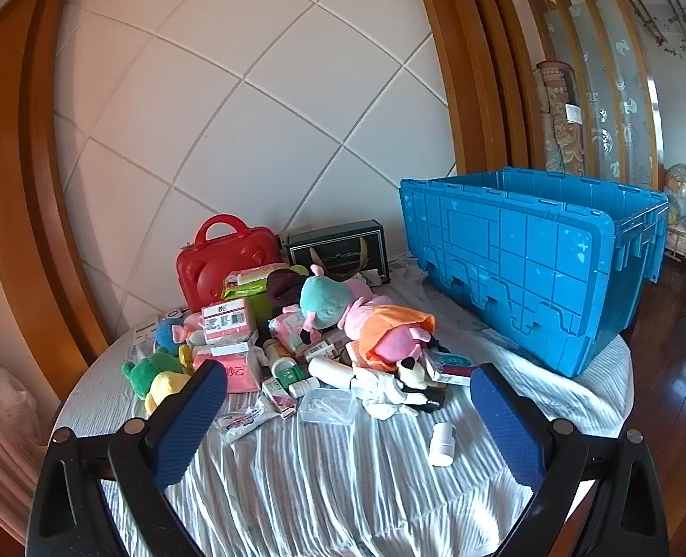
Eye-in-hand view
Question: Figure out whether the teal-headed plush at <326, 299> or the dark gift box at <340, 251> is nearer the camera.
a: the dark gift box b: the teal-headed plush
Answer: b

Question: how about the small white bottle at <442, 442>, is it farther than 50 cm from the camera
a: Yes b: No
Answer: b

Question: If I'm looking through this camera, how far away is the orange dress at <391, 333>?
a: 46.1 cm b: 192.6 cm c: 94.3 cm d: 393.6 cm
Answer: a

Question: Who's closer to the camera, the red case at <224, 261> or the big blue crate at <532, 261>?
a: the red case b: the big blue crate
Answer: b

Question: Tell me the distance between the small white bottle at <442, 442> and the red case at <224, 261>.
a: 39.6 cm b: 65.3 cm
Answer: b

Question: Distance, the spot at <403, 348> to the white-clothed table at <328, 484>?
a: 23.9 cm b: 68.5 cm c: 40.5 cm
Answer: a

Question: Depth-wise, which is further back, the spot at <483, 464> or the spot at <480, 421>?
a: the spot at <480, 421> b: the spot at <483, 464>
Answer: a

